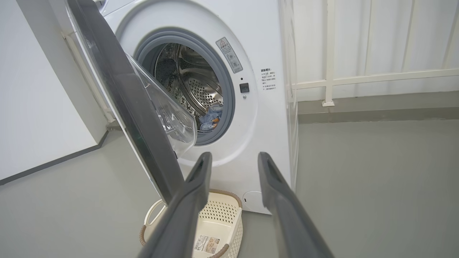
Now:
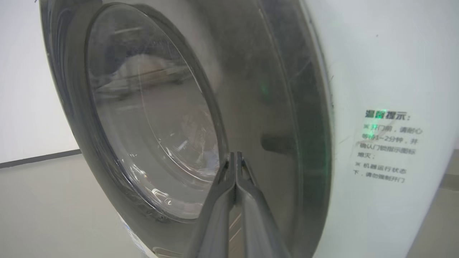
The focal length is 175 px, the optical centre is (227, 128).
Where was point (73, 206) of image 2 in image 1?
[98, 187]
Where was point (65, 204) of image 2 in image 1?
[90, 188]
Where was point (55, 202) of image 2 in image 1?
[79, 189]
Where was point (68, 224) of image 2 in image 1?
[101, 197]
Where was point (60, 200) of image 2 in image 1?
[82, 187]
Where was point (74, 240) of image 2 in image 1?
[113, 203]
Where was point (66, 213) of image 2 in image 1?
[95, 192]
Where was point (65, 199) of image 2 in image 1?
[87, 185]
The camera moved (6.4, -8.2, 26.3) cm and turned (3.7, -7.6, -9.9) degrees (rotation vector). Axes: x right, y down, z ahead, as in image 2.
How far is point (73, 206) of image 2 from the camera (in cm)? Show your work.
In image 1: (98, 187)
Lens distortion: too large to triangulate
Depth ≈ 78.3 cm
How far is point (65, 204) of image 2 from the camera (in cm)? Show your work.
In image 1: (90, 188)
Lens distortion: too large to triangulate
Depth ≈ 80.0 cm
